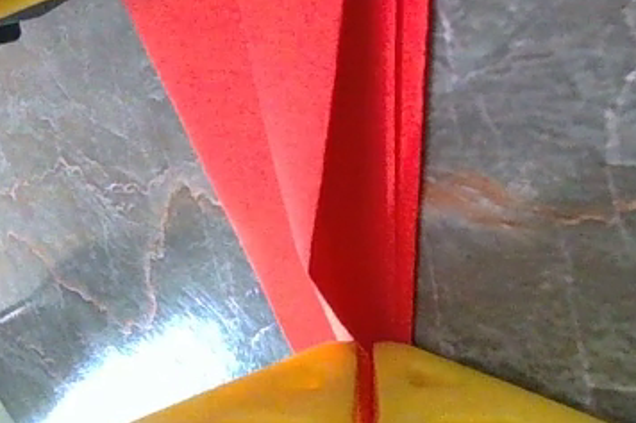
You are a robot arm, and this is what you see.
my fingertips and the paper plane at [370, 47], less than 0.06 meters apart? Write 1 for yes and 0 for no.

1

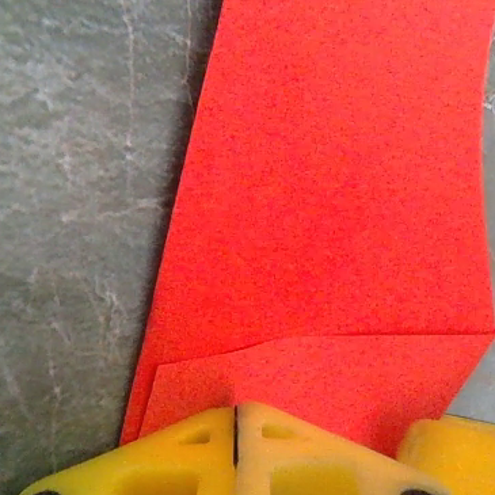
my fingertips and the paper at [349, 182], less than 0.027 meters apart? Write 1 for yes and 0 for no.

0

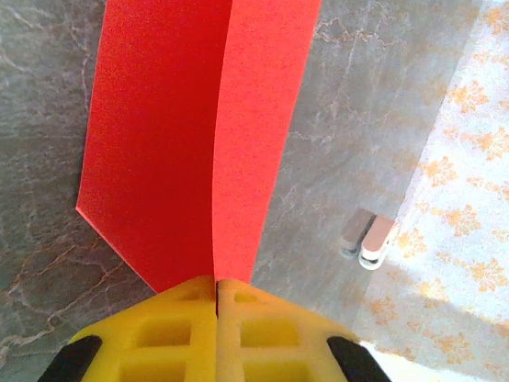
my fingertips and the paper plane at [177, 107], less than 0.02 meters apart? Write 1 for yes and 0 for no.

0

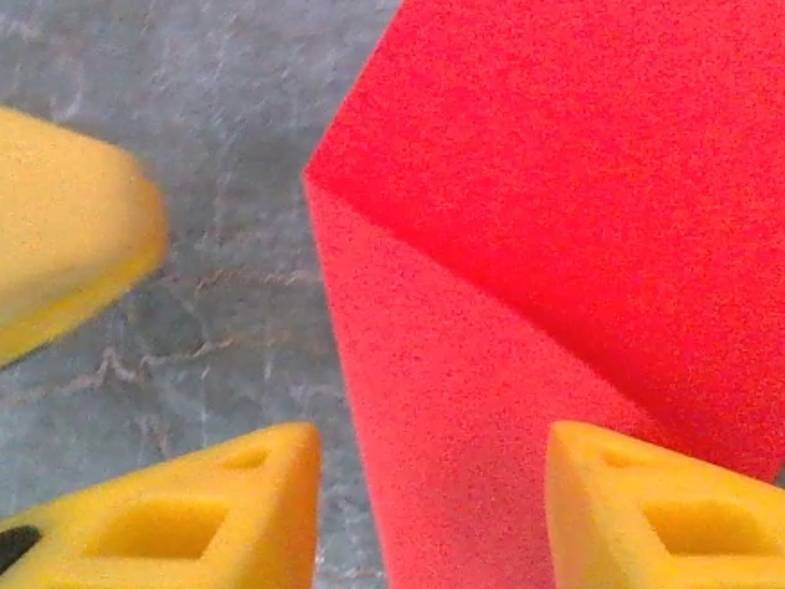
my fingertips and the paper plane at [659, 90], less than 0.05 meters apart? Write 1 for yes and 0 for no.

0

